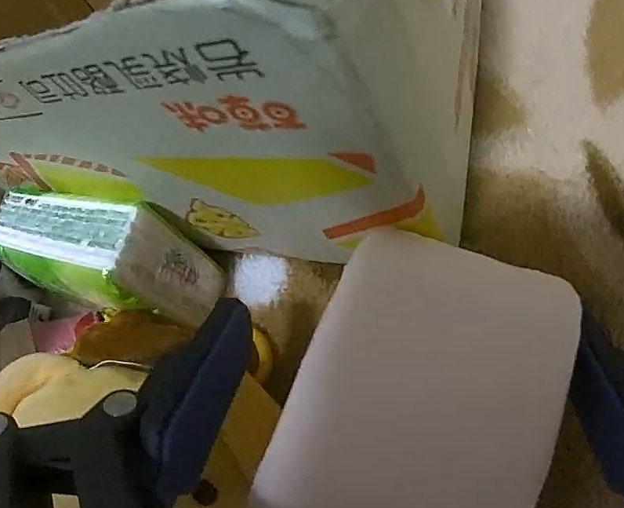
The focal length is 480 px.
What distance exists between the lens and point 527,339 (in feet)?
0.280

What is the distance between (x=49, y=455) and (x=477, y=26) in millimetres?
175

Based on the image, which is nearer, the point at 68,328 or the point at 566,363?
the point at 566,363

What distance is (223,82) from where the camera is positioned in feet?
0.220

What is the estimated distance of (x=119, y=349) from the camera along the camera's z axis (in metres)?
0.131

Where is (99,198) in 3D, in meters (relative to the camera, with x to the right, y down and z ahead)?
(-0.064, -0.014, 0.134)

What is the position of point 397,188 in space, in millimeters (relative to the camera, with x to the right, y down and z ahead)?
(16, -13, 91)

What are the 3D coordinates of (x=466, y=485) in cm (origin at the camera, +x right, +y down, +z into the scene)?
(2.5, 4.1, 7.5)

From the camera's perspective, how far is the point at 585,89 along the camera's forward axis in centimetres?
14.0

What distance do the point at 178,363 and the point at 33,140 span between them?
6.9cm

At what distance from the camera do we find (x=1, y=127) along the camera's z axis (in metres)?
0.107

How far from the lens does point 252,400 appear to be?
12.7 cm

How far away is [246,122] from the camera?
0.077 metres

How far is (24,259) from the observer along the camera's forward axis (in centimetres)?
13.8

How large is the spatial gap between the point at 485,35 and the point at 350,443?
0.156 meters

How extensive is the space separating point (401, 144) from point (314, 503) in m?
0.065

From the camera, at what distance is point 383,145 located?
0.255ft

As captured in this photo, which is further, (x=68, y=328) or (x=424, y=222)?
(x=68, y=328)

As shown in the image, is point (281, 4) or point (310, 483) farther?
point (310, 483)

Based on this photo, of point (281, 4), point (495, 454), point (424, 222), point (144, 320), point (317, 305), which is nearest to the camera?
point (281, 4)

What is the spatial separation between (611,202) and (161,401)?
0.427ft

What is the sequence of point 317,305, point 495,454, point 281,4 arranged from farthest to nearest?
point 317,305
point 495,454
point 281,4

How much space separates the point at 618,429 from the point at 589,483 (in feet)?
0.152
